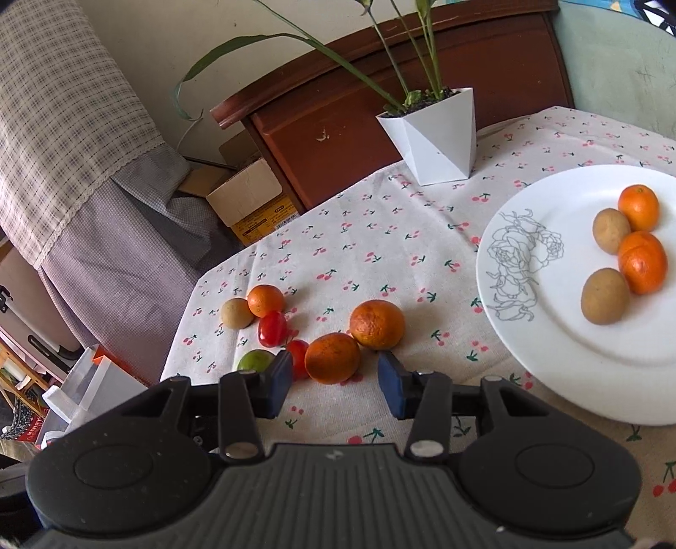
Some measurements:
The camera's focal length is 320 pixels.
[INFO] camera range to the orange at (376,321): 166 millimetres
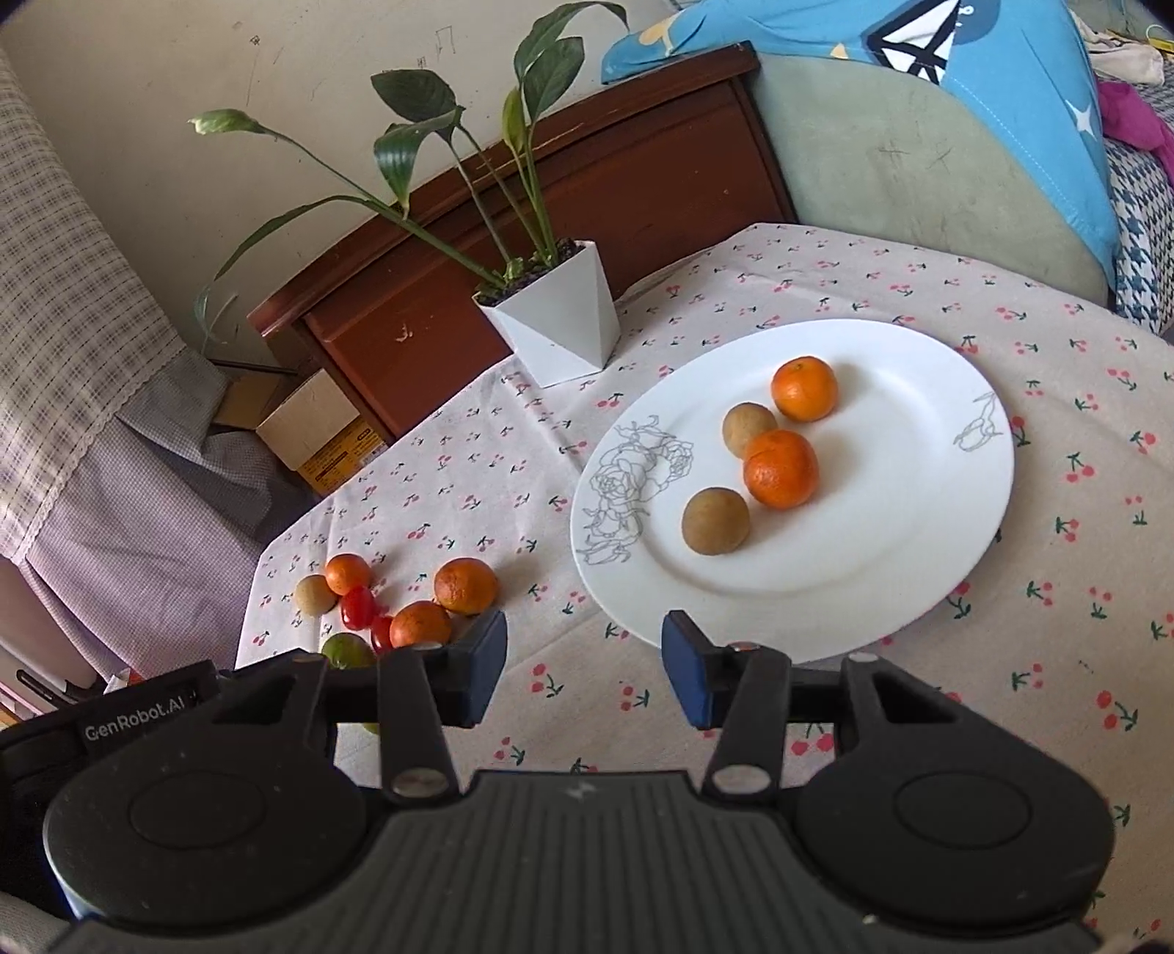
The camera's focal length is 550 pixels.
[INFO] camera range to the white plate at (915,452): 200 millimetres
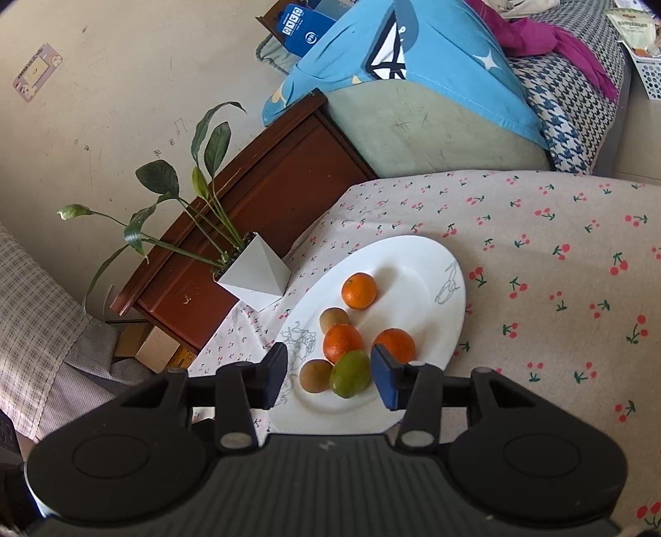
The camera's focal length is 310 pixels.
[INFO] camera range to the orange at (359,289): 262 millimetres
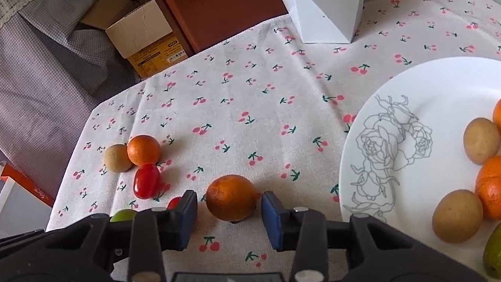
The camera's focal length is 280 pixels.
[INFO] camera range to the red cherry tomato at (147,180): 210 millimetres
